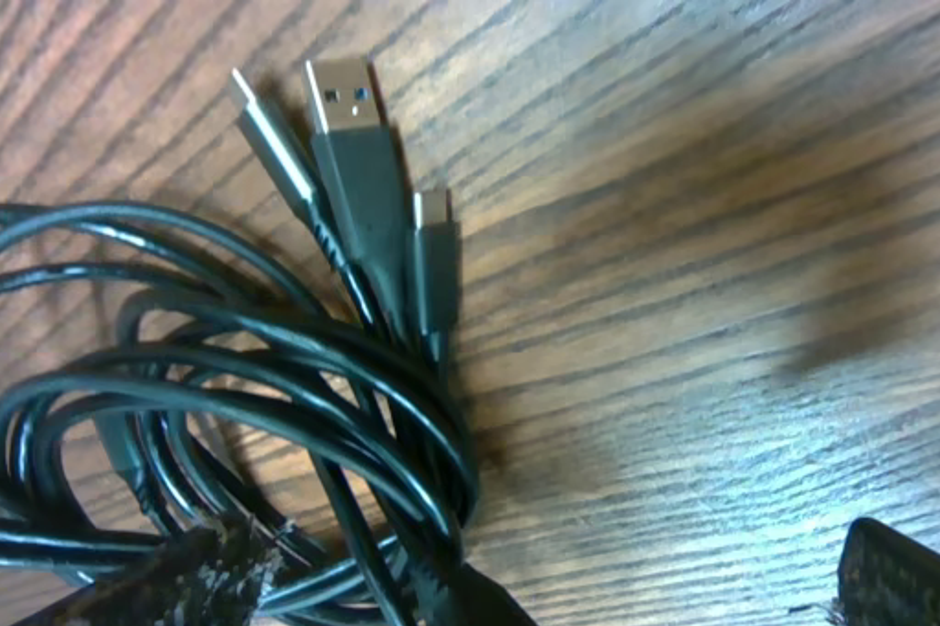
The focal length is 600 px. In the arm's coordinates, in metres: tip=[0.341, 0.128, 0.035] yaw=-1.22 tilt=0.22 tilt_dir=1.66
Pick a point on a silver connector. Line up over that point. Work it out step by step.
Silver connector: at (342, 107)
Spot straight below the gripper: (602, 413)
Offset right in the picture ≈ -0.053 m
Offset up in the picture ≈ 0.065 m
Picture right, in the arm's axes = (cos(yaw), sin(yaw)) = (cos(-1.22), sin(-1.22)) = (0.344, -0.939)
Picture up, in the arm's axes = (-sin(yaw), cos(yaw)) = (0.939, 0.344)
Move = offset right × picture right + offset up × picture up = -0.053 × (0.344, -0.939) + 0.065 × (0.939, 0.344) = (0.043, 0.072) m
New position = tip + move = (0.341, 0.128) + (0.043, 0.072) = (0.384, 0.200) m
Length of the move = √(0.043² + 0.072²) = 0.084 m
Lined up to begin with (within 0.02 m)? 0.084 ≥ 0.02, so no
